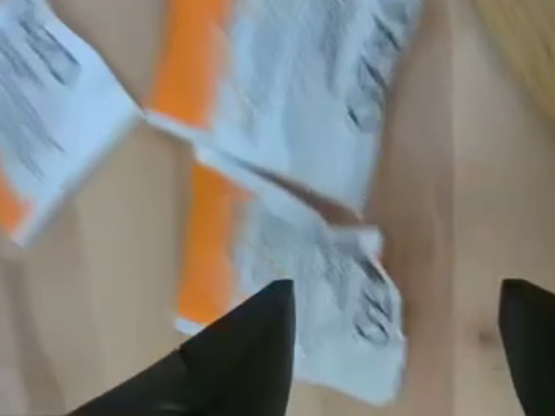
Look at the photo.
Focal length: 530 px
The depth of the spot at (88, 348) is 21.4cm.
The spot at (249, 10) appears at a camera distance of 15.4cm.
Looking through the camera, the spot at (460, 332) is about 14.4cm away.
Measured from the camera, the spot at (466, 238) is 13.9cm away.
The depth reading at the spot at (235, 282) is 17.5cm.
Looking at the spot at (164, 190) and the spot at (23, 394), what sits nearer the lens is the spot at (164, 190).
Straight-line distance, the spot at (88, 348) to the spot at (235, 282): 7.7cm.
